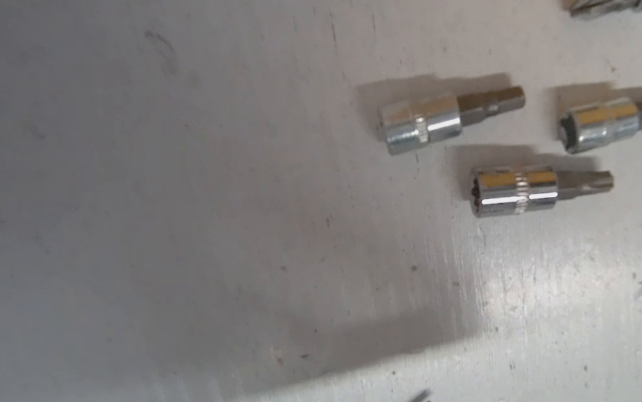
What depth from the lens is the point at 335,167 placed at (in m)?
0.105

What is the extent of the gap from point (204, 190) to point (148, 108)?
0.019 metres

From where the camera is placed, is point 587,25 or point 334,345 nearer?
point 587,25

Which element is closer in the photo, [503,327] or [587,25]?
[587,25]

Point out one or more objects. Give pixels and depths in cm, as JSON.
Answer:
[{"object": "desktop", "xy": [64, 159], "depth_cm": 10.7}]

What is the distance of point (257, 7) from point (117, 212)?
5.2 centimetres

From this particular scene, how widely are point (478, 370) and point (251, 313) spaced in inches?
2.53

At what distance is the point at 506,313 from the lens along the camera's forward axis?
113 mm

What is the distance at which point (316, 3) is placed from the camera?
0.095m

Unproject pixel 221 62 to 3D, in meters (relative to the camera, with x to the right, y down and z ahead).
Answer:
(-0.020, -0.028, 0.099)

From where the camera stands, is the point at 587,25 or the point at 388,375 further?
the point at 388,375

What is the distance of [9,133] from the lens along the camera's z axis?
4.15 inches

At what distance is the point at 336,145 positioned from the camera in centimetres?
10.3

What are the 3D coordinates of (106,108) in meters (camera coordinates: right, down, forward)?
(-0.042, -0.018, 0.103)

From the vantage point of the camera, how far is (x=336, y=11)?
95 mm

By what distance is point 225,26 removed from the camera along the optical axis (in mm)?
97

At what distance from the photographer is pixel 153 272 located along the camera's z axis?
0.372 ft
